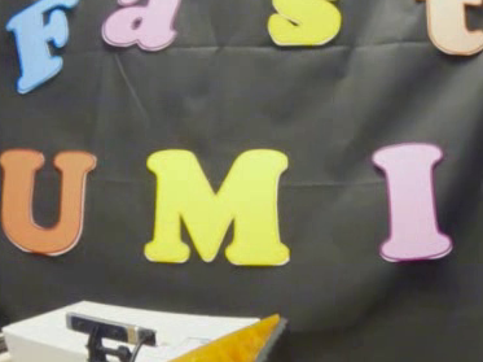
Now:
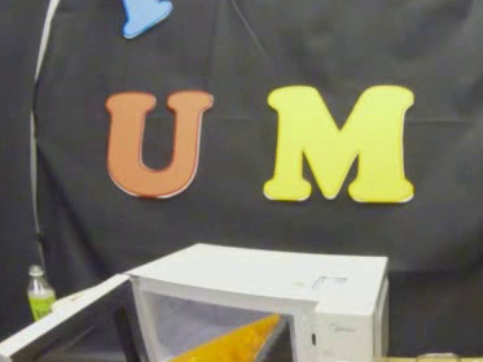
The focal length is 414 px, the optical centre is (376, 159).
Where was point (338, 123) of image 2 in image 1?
[214, 187]
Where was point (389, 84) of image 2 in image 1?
[264, 148]
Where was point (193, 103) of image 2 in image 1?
[78, 163]
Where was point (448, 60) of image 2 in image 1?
[323, 122]
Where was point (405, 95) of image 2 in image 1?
[280, 158]
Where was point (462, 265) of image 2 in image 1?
[341, 325]
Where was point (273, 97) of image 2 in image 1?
[152, 161]
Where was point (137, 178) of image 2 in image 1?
[29, 235]
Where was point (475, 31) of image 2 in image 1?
[351, 92]
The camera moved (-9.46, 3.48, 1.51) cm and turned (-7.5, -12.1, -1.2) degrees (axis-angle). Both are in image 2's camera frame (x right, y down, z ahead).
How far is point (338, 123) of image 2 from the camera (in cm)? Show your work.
Same point in image 1: (214, 187)
Lens distortion: too large to triangulate
Estimated depth ≈ 97.0 cm
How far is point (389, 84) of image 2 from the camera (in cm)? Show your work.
Same point in image 1: (264, 148)
Lens distortion: too large to triangulate
Estimated depth ≈ 96.3 cm
